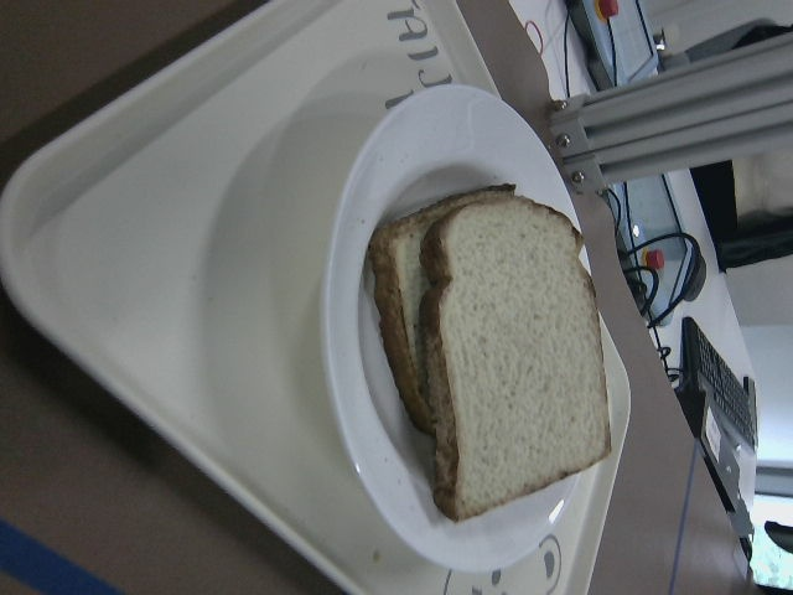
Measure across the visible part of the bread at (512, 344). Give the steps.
Physical span ≈ 13.2 cm
Endpoints: (502, 199), (523, 493)
Span in the image = √((523 − 502)² + (493 − 199)²) = 295 px
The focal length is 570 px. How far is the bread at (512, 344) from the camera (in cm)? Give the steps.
Depth = focal length × physical span ÷ span in the image = 570 × 13.2 ÷ 295 = 25.5 cm
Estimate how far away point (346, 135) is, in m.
0.238
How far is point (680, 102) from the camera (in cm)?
36.6
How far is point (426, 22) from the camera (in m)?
0.293
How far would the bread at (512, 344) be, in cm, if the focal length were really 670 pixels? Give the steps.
Depth = focal length × physical span ÷ span in the image = 670 × 13.2 ÷ 295 = 30.0 cm
